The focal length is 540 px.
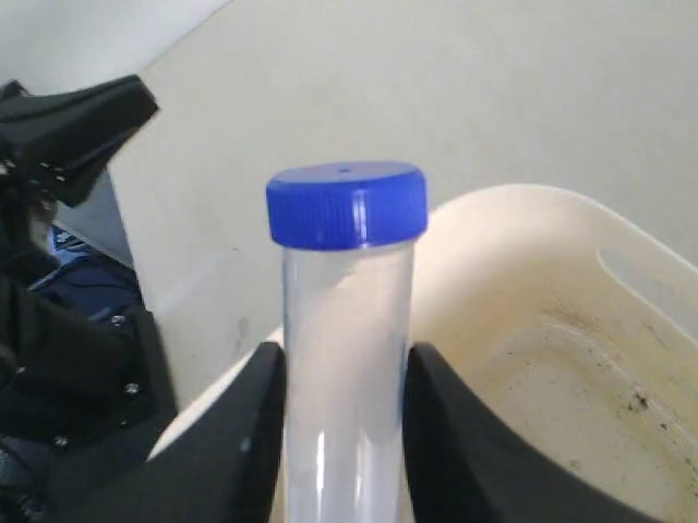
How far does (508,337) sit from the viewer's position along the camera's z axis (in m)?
0.338

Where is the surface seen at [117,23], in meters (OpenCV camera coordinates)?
(-0.290, -0.272, 0.684)

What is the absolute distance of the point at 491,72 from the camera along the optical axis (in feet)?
1.525

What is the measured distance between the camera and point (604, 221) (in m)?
0.218

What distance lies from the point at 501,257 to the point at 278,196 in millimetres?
188

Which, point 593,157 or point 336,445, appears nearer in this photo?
point 336,445

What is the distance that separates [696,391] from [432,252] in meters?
0.139

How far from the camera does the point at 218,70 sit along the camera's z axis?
2.125ft

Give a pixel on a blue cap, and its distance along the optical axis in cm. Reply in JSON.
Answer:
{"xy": [348, 210], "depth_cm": 9.0}

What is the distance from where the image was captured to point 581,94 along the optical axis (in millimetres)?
417

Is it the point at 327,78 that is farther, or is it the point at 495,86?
the point at 327,78

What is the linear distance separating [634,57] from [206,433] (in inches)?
17.43

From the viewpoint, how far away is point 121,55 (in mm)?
711

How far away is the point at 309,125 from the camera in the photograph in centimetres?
52.9

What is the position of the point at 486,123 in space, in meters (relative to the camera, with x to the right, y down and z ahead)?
(0.113, -0.094, 0.439)

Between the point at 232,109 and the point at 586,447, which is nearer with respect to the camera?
the point at 586,447

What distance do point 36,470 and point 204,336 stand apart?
15.1 centimetres

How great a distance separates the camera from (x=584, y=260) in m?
0.247
